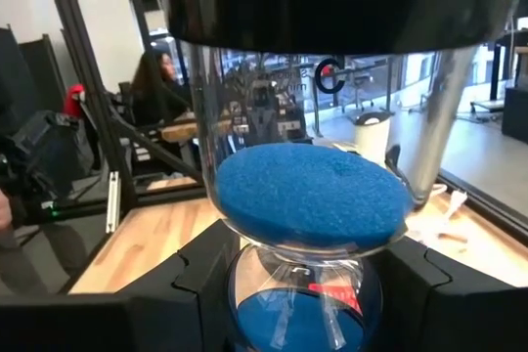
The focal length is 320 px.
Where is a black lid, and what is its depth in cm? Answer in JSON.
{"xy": [270, 25], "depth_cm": 4.8}
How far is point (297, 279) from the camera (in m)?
0.076
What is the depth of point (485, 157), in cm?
273.4
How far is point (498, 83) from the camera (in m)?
3.820
